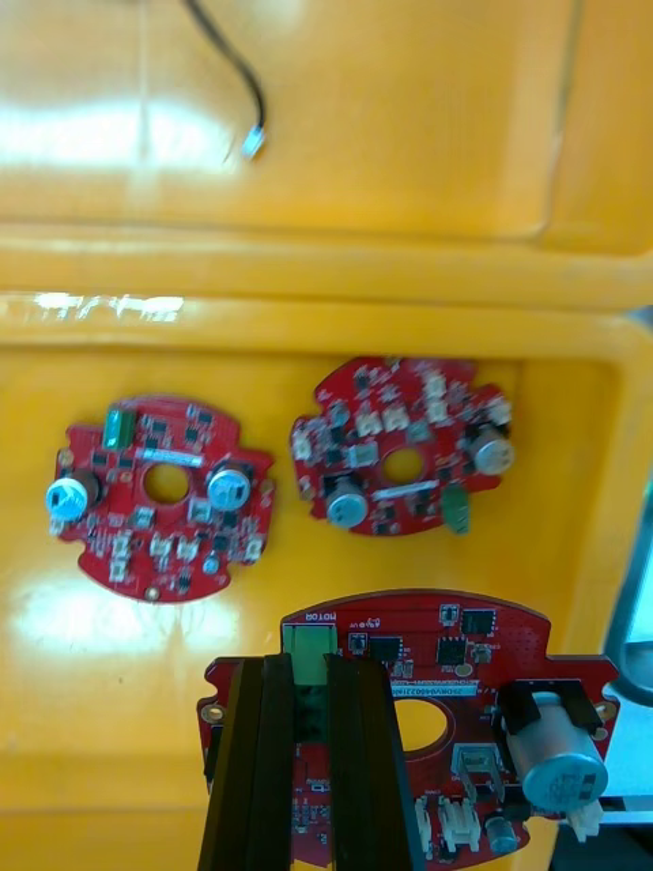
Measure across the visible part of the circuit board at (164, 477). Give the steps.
Physical size ≈ 9.0 cm
Edge pixels: (147, 601), (176, 398)
Size in the image = √((176 − 147)² + (601 − 398)²) = 205 px
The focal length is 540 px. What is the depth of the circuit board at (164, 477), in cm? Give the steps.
Depth = focal length × physical size ÷ size in the image = 540 × 9.0 ÷ 205 = 23.7 cm
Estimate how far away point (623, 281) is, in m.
0.151
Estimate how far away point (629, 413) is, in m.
0.164
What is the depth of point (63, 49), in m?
0.182
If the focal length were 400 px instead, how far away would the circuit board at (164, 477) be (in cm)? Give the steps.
Depth = focal length × physical size ÷ size in the image = 400 × 9.0 ÷ 205 = 17.6 cm
